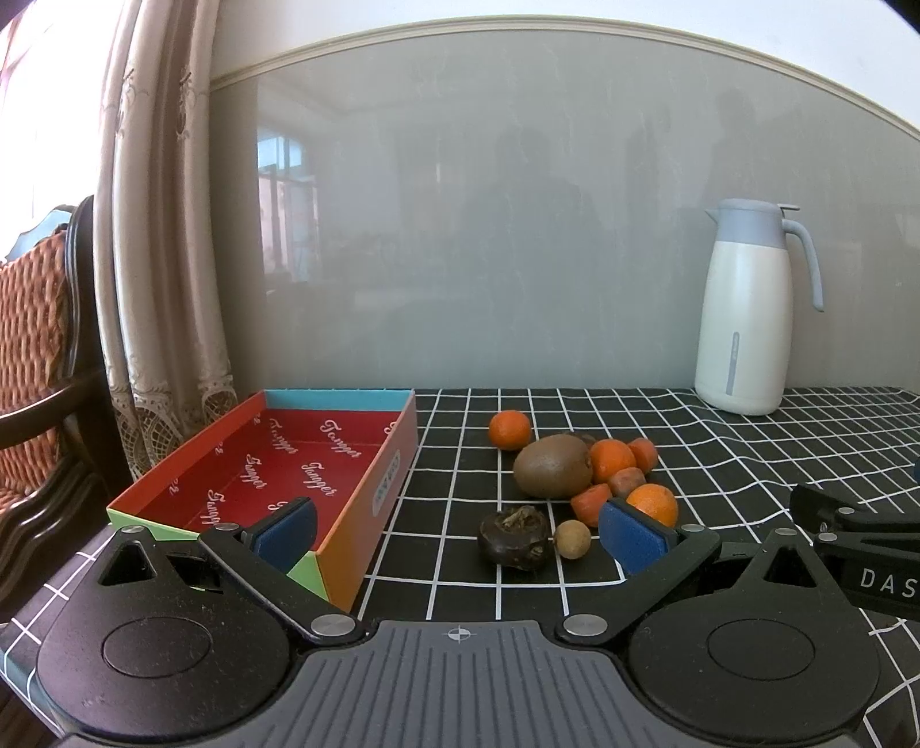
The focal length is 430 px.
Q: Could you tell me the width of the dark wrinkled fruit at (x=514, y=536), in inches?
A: roughly 1.7 in
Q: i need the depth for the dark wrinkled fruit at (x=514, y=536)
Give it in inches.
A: Estimated at 9.8 in.
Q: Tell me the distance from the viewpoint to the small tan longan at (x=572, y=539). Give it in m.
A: Maybe 0.252 m.
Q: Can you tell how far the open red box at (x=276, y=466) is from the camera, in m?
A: It's about 0.376 m away.
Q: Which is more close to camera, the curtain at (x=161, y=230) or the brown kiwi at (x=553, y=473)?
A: The brown kiwi, I think.
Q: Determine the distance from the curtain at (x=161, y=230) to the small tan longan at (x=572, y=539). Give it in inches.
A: That's roughly 26.0 in.
